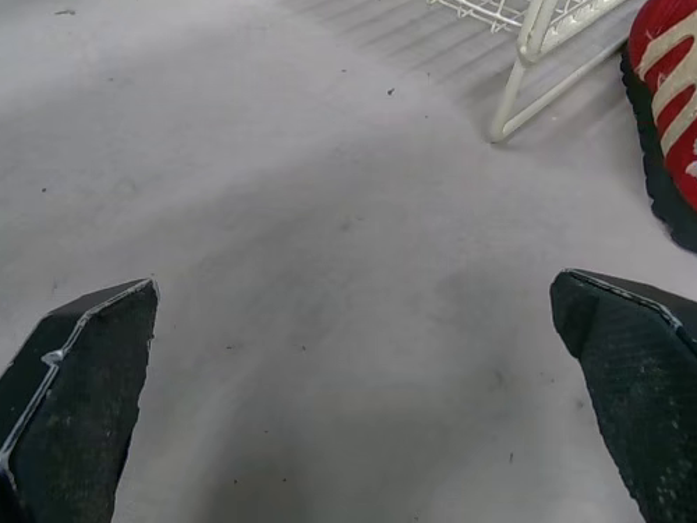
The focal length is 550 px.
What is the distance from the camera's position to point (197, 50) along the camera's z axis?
0.692 ft

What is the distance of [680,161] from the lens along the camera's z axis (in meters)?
0.17

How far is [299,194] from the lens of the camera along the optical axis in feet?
0.54

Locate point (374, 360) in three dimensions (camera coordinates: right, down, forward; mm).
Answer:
(6, 23, 131)

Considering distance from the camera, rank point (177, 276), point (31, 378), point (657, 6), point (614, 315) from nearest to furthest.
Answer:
point (31, 378) → point (614, 315) → point (177, 276) → point (657, 6)

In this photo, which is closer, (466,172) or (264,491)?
(264,491)

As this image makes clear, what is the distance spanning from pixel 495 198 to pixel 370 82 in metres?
0.07

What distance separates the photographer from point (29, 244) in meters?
0.14

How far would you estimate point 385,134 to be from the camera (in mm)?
187

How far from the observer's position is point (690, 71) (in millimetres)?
179

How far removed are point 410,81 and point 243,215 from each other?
0.312ft

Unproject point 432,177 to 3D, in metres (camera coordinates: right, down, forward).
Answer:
(0.026, -0.027, 0.175)

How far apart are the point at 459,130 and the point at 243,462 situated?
0.13 m

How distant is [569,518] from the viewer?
11.3 centimetres

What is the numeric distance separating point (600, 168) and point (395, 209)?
0.251 feet

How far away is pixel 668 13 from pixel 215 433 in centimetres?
21.6

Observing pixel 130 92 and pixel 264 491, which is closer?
pixel 264 491

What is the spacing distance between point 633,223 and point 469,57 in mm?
98

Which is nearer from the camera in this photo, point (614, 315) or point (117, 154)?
point (614, 315)

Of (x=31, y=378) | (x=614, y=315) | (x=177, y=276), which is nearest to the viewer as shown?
(x=31, y=378)

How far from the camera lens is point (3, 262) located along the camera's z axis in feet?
0.45

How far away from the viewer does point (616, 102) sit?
0.21m

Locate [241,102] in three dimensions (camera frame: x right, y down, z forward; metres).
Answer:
(-0.039, -0.057, 0.192)
